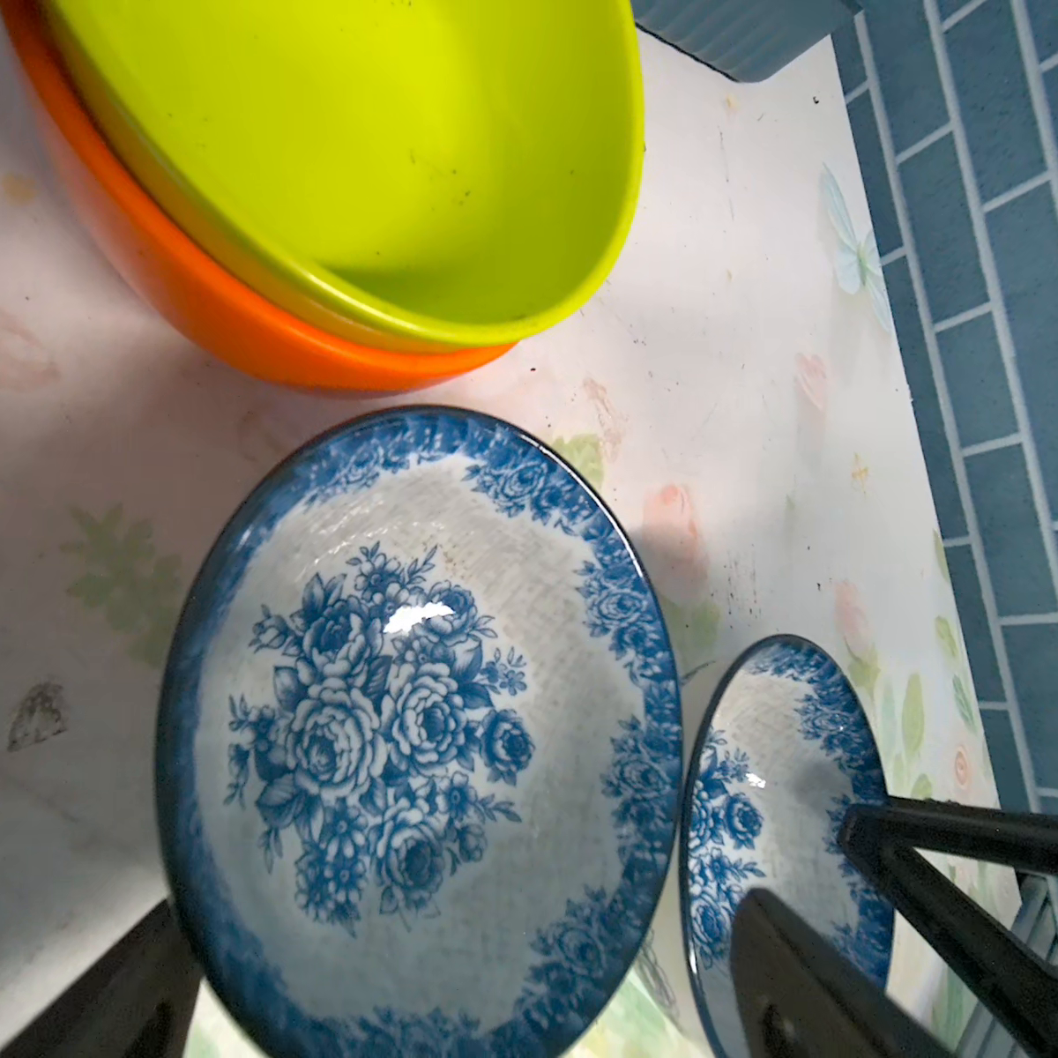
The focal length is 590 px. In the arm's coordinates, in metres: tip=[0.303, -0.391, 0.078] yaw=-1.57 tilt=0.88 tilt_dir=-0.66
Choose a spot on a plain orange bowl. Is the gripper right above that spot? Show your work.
Plain orange bowl: at (222, 284)
Going straight down, the gripper lands at: (362, 853)
Error right in the image ≈ -0.042 m
Error up in the image ≈ 0.090 m
Image right, in the arm's axes = (cos(yaw), sin(yaw)) = (cos(-1.57), sin(-1.57)) = (0.001, -1.000)
Image up, in the arm's axes = (-sin(yaw), cos(yaw)) = (1.000, 0.001)
Move = error right · image right + error up · image up = -0.042 · (0.001, -1.000) + 0.090 · (1.000, 0.001) = (0.090, 0.042) m
Target = tip + move = (0.303, -0.391) + (0.090, 0.042) = (0.393, -0.349) m
Length of the move = √(0.090² + 0.042²) = 0.099 m
Lined up (within 0.02 m)? 0.099 ≥ 0.02, so no
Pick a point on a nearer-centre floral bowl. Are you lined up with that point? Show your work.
Nearer-centre floral bowl: at (416, 725)
Going straight down, the gripper lands at: (362, 853)
Error right in the image ≈ 0.015 m
Error up in the image ≈ 0.023 m
Image right, in the arm's axes = (cos(yaw), sin(yaw)) = (cos(-1.57), sin(-1.57)) = (0.001, -1.000)
Image up, in the arm's axes = (-sin(yaw), cos(yaw)) = (1.000, 0.001)
Move = error right · image right + error up · image up = 0.015 · (0.001, -1.000) + 0.023 · (1.000, 0.001) = (0.023, -0.015) m
Target = tip + move = (0.303, -0.391) + (0.023, -0.015) = (0.326, -0.406) m
Length of the move = √(0.023² + (-0.015)²) = 0.027 m
Lined up (within 0.02 m)? 0.027 ≥ 0.02, so no
